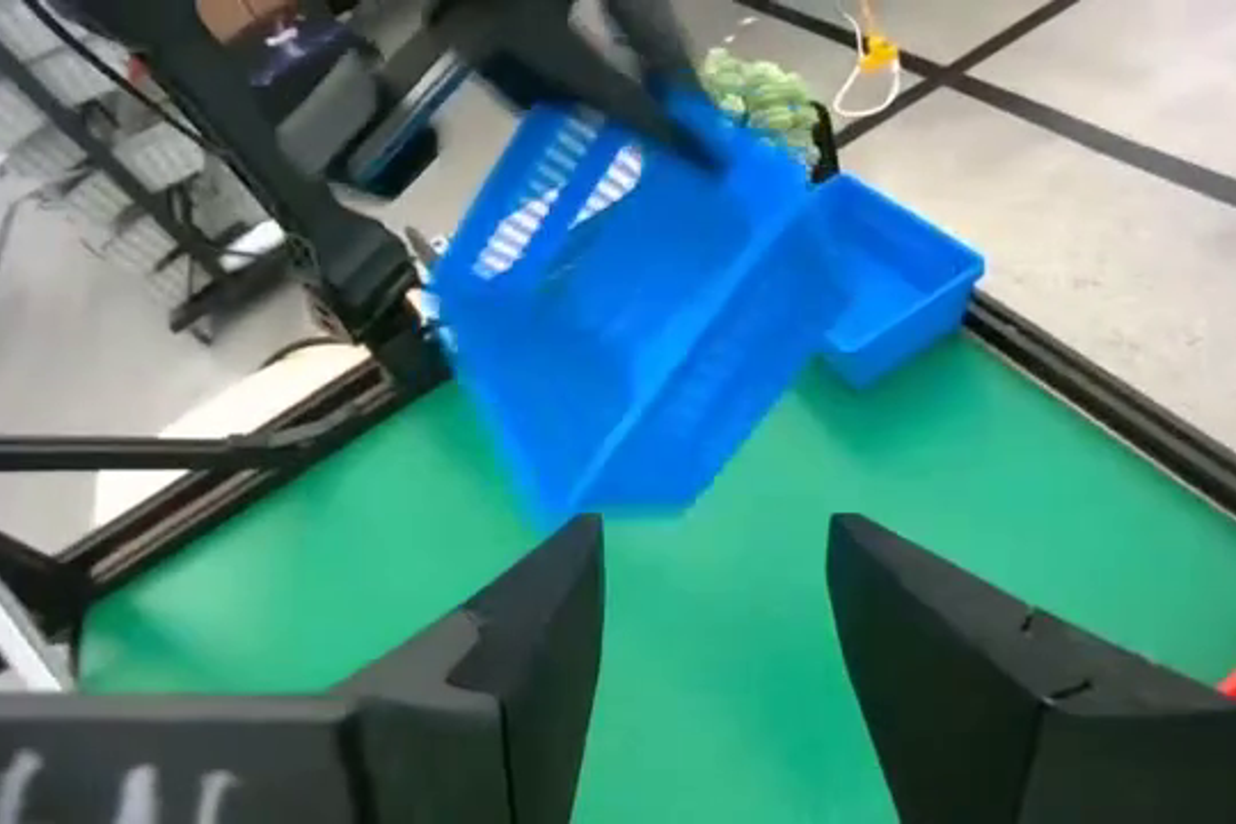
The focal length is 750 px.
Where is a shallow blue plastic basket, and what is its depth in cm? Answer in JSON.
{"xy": [637, 289], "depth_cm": 28.3}
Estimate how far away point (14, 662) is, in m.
0.570
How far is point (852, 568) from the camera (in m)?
0.095
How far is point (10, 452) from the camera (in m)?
0.539
